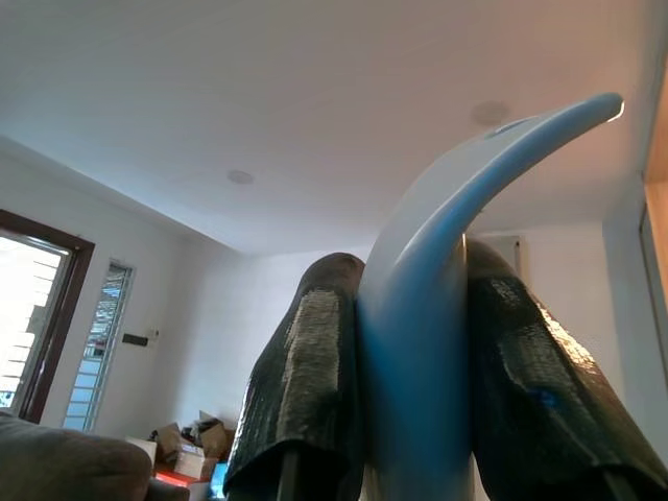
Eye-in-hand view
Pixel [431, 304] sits 6.5 cm from the camera.
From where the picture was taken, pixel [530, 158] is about 6.9 cm away.
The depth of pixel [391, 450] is 7.0 cm.
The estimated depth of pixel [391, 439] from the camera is 7.0 cm.
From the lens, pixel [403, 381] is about 6.7 cm away.
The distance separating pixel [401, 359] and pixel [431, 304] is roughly 1.0 cm.
